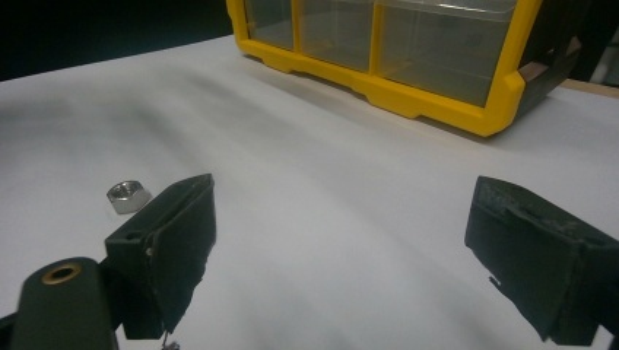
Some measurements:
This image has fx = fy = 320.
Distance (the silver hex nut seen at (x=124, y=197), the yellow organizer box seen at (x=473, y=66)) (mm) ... 269
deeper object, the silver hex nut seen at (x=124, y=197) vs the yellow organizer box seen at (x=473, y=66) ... yellow organizer box
